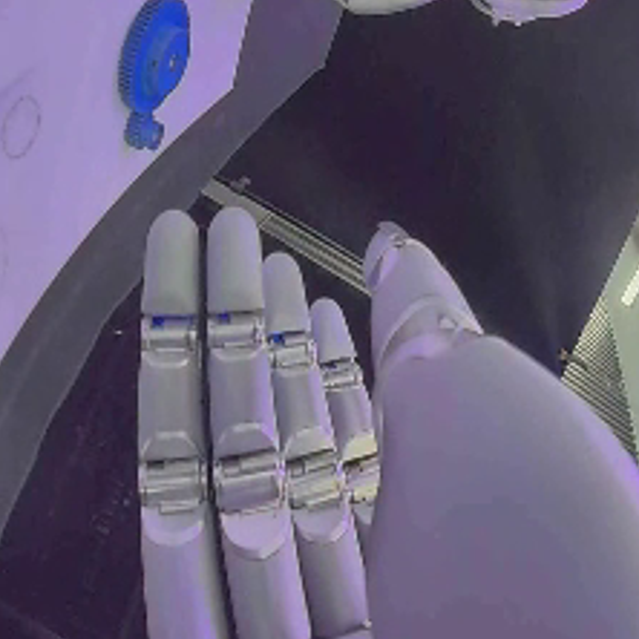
Depth of point column 306, row 185 from the viewer?

1109mm

Is point column 191, row 41 nearer than 480mm to the camera or not?

yes

How far does the camera sit from point column 574, row 70?

945mm

Estimate the camera's range to point column 464, row 263.

1179mm

Can you tell how far point column 447, row 165 is from the camera?

1088mm

Can you tell how far point column 585, row 194 is from the camera?

1070mm

Point column 191, row 41 is how far from point column 522, row 125?

1060mm

